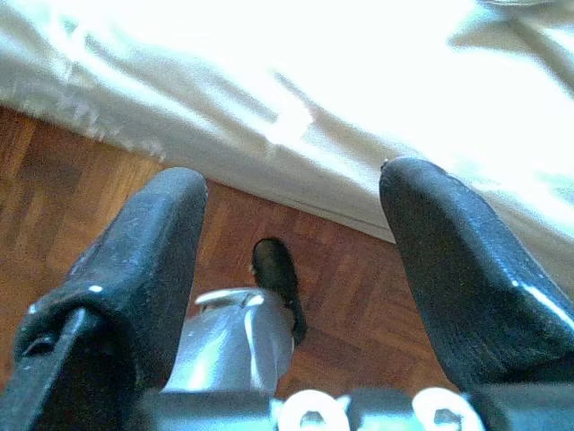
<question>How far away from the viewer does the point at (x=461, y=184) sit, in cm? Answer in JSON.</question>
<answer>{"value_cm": 7.4}</answer>
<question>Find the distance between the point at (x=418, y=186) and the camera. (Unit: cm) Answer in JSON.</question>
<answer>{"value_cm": 8.0}</answer>
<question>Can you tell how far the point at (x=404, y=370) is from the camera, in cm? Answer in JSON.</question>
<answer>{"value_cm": 66.7}</answer>
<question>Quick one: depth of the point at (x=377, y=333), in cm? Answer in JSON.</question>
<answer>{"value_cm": 66.9}</answer>
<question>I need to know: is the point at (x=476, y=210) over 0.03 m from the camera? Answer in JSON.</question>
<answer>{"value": true}</answer>
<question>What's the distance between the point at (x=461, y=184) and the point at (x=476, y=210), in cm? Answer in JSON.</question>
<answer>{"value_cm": 1.0}</answer>
